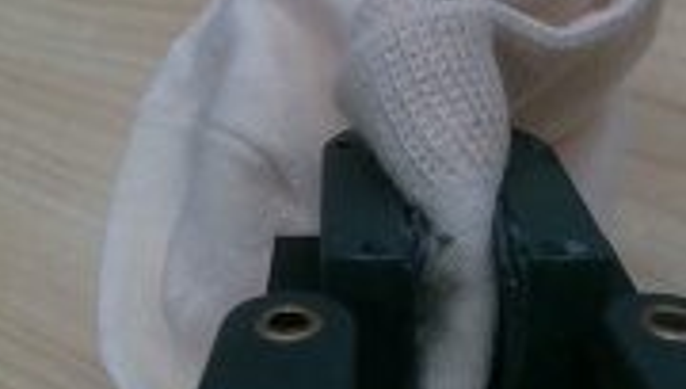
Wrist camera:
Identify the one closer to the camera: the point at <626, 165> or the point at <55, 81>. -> point at <626, 165>
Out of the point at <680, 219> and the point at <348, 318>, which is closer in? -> point at <348, 318>
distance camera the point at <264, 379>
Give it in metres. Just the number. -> 0.065
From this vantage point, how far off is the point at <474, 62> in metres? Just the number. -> 0.091
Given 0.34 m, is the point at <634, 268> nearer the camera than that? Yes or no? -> Yes
